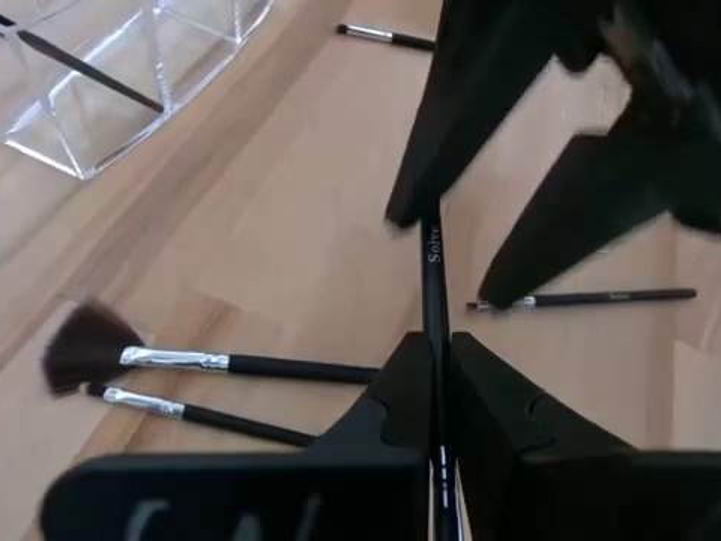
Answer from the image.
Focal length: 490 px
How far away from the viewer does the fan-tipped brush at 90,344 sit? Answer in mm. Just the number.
201
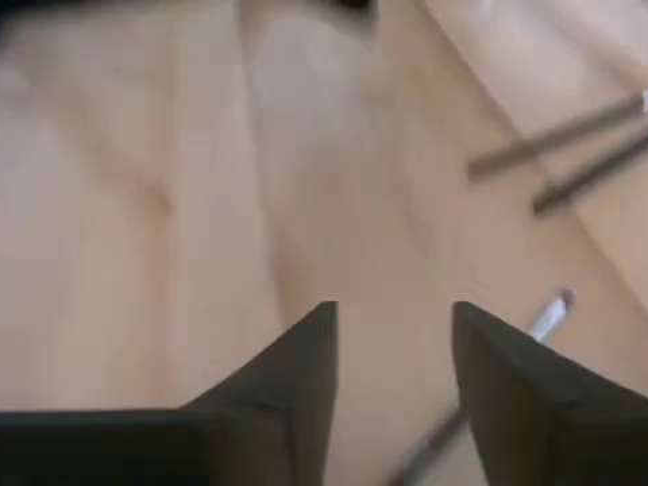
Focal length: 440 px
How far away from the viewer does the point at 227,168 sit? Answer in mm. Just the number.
241
